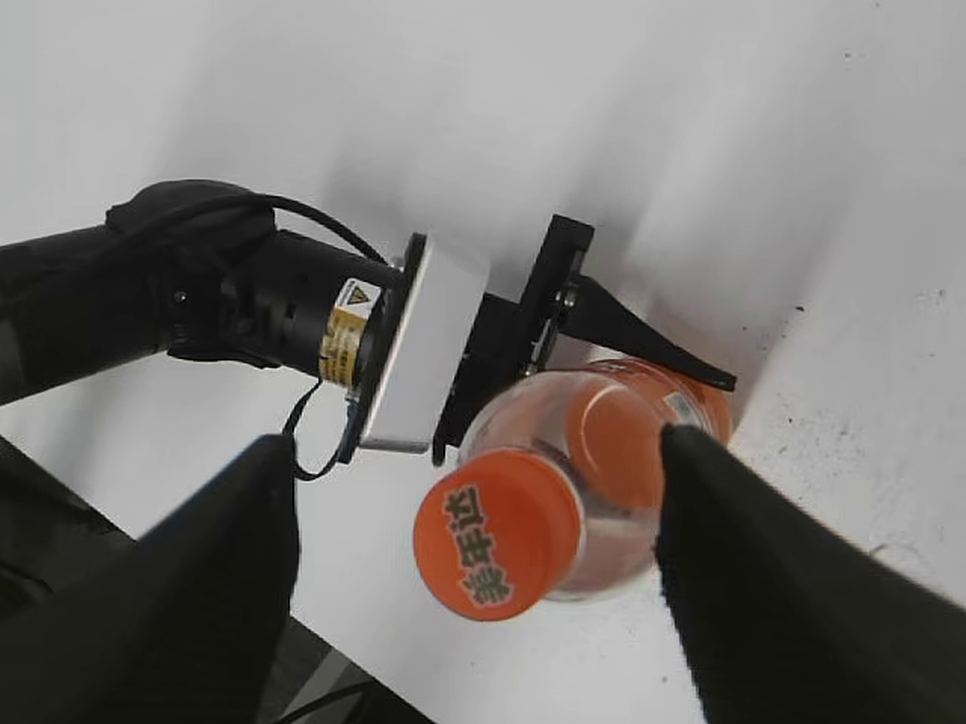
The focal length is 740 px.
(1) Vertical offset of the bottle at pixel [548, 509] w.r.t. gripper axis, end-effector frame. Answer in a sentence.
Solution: Relative to where the jaws point in the wrist view, the bottle at pixel [548, 509] is 0.015 m down.
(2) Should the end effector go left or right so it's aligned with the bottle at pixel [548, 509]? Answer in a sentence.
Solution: To line up with the bottle at pixel [548, 509], the gripper must shift right.
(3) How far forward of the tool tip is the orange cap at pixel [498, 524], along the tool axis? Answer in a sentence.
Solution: Projected onto the approach axis, the distance from the fingertips to the orange cap at pixel [498, 524] comes to 0.013 m.
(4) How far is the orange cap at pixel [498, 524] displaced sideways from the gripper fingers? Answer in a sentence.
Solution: The TCP must translate sideways to align with the orange cap at pixel [498, 524], by 0.004 m to the right.
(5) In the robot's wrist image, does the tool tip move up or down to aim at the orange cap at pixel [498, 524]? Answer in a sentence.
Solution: Judging by the wrist camera, the tool tip reaches alignment with the orange cap at pixel [498, 524] by moving down.
